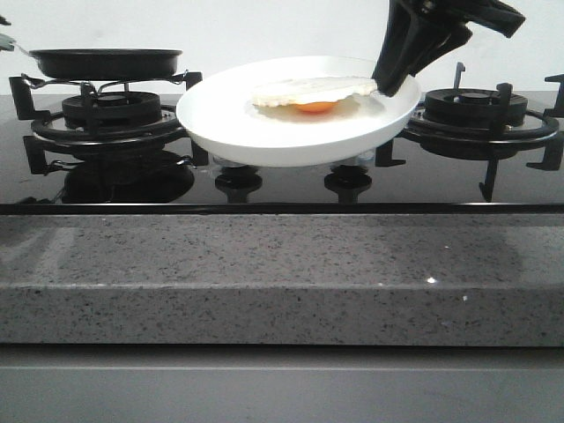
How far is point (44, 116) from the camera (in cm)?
51.1
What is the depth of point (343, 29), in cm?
74.5
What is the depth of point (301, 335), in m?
0.244
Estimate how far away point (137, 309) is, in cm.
23.9
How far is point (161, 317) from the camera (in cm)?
24.1
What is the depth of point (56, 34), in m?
0.763
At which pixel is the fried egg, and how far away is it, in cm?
(310, 94), 30.4 cm
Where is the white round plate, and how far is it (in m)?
(216, 104), 0.376 m
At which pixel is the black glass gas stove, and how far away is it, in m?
(475, 150), 0.444 m
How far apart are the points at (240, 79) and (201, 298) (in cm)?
23.6
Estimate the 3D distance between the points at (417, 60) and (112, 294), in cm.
27.4
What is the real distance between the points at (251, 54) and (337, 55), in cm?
15.2
